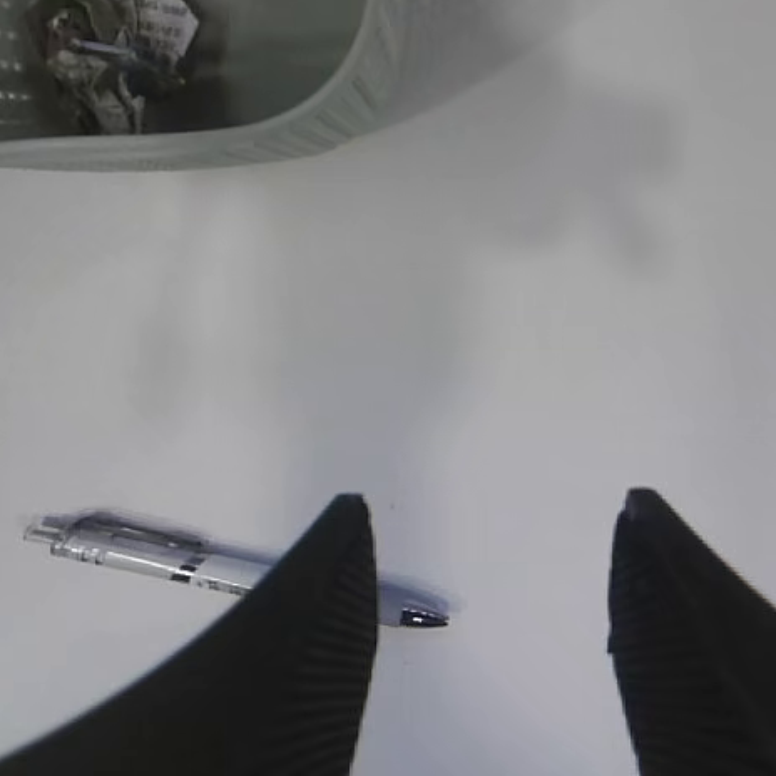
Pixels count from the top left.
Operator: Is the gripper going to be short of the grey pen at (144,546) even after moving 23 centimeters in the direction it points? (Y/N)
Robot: N
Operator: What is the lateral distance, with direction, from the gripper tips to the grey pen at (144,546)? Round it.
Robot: I need to move sideways to line up with the grey pen at (144,546), and the move is 12 centimeters to the left.
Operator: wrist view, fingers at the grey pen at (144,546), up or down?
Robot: To face the grey pen at (144,546) head-on, the arm should shift in its camera frame down.
